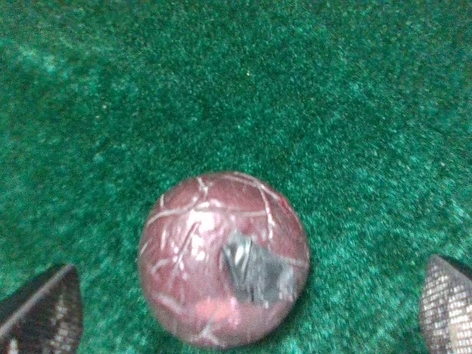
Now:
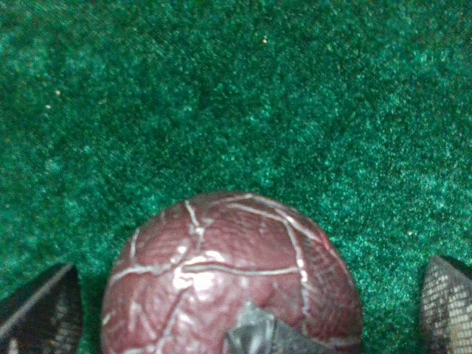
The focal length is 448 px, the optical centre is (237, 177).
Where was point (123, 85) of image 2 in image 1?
[150, 102]
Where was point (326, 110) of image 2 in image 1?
[290, 122]
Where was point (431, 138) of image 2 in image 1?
[363, 142]
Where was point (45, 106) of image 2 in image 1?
[94, 116]
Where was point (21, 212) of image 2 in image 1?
[73, 191]
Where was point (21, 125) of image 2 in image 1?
[77, 129]
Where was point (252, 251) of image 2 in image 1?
[238, 201]
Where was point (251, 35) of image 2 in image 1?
[239, 70]
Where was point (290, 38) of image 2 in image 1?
[266, 72]
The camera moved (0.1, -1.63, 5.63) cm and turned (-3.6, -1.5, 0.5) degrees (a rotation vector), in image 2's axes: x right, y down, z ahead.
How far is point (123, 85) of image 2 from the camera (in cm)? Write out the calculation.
In image 1: (150, 102)
Lens distortion: small
Without the rotation = (150, 102) rotated by (3.6, 1.5, -0.5) degrees = (160, 74)
Disparity in x = 160 - 123 = 37 px
Pixels from centre = 160 - 237 = -77 px
Depth = (focal length * move right - pixels from centre * move ahead) / disparity = (448 * 0.1 - (-77) * 5.63) / 37 = (44.8 - (-433.51)) / 37 = 478.31 / 37 = 12.9 cm
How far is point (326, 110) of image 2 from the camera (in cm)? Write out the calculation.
In image 1: (290, 122)
Lens distortion: small
Without the rotation = (290, 122) rotated by (3.6, 1.5, -0.5) degrees = (302, 92)
Disparity in x = 302 - 326 = -24 px
Pixels from centre = 302 - 237 = 65 px
Depth = (focal length * move right - pixels from centre * move ahead) / disparity = (448 * 0.1 - 65 * 5.63) / (-24) = (44.8 - 365.95) / (-24) = -321.15 / (-24) = 13.4 cm
